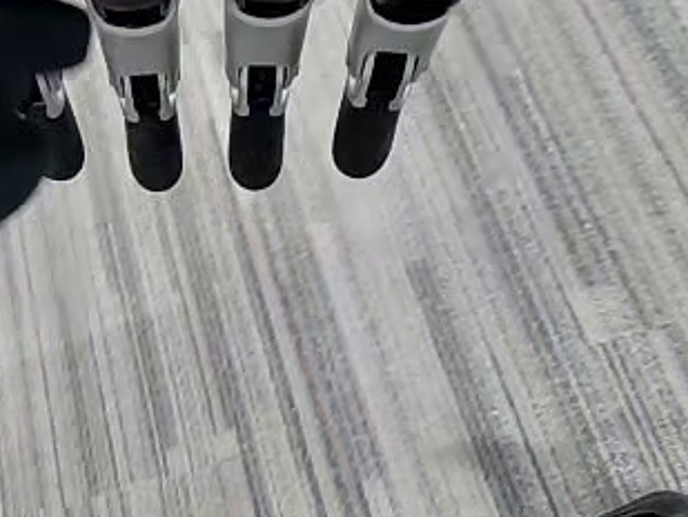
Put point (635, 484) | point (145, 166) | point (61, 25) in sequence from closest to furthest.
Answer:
1. point (61, 25)
2. point (145, 166)
3. point (635, 484)

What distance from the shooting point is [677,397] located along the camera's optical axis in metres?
0.589

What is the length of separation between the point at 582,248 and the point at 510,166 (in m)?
0.094

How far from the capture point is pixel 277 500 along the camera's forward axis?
0.591 meters

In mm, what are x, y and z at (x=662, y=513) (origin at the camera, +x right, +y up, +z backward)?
(217, -179, -524)

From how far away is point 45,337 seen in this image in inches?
26.74

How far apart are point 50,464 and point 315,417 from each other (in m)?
0.267

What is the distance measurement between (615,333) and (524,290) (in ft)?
0.245

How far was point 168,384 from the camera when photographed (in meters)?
0.642

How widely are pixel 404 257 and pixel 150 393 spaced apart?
10.44 inches

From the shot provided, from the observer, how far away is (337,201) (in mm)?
682

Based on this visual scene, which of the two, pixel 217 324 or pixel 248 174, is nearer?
pixel 248 174

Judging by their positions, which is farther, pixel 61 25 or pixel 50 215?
pixel 50 215

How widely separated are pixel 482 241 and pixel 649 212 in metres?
0.126

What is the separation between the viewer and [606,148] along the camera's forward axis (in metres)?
0.669

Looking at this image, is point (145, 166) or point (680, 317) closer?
point (145, 166)

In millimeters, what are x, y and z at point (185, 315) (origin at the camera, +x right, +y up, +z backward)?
(-151, -53, -664)

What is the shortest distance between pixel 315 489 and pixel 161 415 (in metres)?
0.161

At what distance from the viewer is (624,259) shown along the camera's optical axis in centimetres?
63.2

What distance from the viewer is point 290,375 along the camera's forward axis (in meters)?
0.629

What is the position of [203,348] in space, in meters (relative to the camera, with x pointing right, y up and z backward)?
(-0.131, -0.083, -0.650)

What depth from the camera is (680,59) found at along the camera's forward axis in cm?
69.2

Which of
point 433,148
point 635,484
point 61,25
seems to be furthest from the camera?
point 433,148
